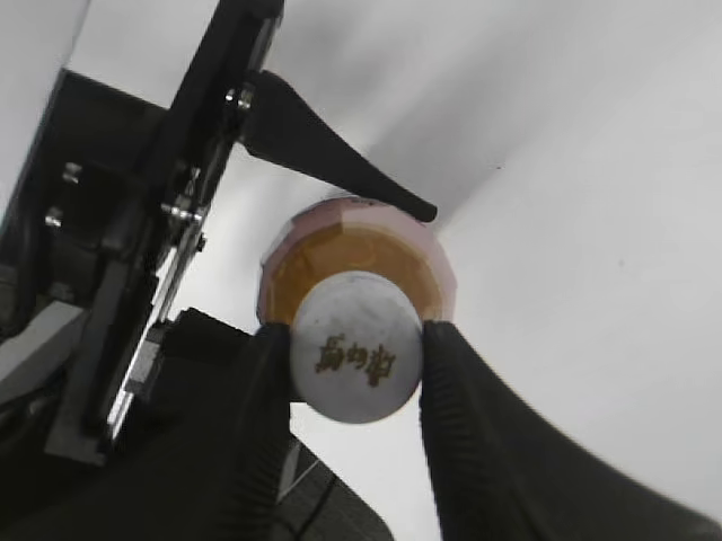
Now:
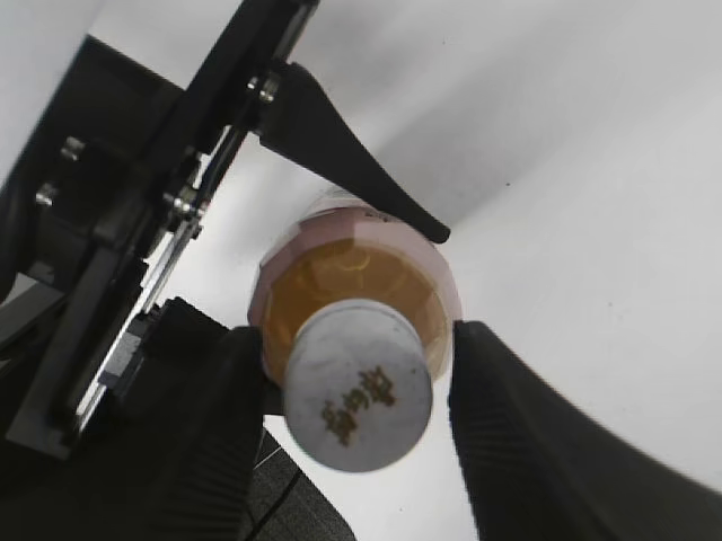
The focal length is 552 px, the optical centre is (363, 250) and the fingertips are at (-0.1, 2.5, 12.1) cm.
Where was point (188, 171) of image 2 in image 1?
[184, 184]
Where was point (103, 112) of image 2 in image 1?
[96, 137]
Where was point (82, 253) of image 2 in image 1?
[94, 266]
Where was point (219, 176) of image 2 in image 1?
[212, 186]
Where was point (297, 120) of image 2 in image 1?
[275, 123]
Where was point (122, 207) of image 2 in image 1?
[124, 217]
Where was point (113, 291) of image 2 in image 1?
[128, 300]
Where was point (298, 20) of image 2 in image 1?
[264, 33]
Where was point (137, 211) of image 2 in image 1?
[138, 220]
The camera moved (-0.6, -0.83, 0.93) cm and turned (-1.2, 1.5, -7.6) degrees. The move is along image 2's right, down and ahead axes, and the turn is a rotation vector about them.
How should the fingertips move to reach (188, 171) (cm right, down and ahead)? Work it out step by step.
Match in image 1: (184, 184)
Lens distortion: small
Corrected for the turn = (184, 184) rotated by (1.2, -1.5, 7.6) degrees = (179, 147)
Disparity in y = 147 − 171 = -24 px
Pixels from centre = 147 − 250 = -103 px
Depth = (focal length × move down − pixels from centre × move ahead) ÷ disparity = (552 × (-0.83) − (-103) × 0.93) ÷ (-24) = (-458.16 − (-95.79)) ÷ (-24) = -362.37 ÷ (-24) = 15.1 cm
Right of the camera = (x − centre x) × depth ÷ focal length = (188 − 363) × 15.1 ÷ 552 = -4.8 cm
Down from the camera = (y − centre y) × depth ÷ focal length = (171 − 250) × 15.1 ÷ 552 = -2.2 cm
From the fingertips = (right, down, depth) − fingertips = (-4.8, -2.2, 15.1) − (-0.1, 2.5, 12.1) = (-4.7, -4.7, 3.0) cm
Would the fingertips close on that exact spot? no
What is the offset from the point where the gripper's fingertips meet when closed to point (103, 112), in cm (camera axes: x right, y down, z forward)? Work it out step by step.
Match in image 1: (96, 137)
Lens distortion: small
Corrected for the turn = (96, 137) rotated by (1.2, -1.5, 7.6) degrees = (95, 87)
Disparity in y = 87 − 112 = -25 px
Pixels from centre = 87 − 250 = -163 px
Depth = (focal length × move down − pixels from centre × move ahead) ÷ disparity = (552 × (-0.83) − (-163) × 0.93) ÷ (-25) = (-458.16 − (-151.59)) ÷ (-25) = -306.57 ÷ (-25) = 12.3 cm
Right of the camera = (x − centre x) × depth ÷ focal length = (103 − 363) × 12.3 ÷ 552 = -5.8 cm
Down from the camera = (y − centre y) × depth ÷ focal length = (112 − 250) × 12.3 ÷ 552 = -3.1 cm
From the fingertips = (right, down, depth) − fingertips = (-5.8, -3.1, 12.3) − (-0.1, 2.5, 12.1) = (-5.7, -5.6, 0.2) cm
Would the fingertips close on that exact spot? no
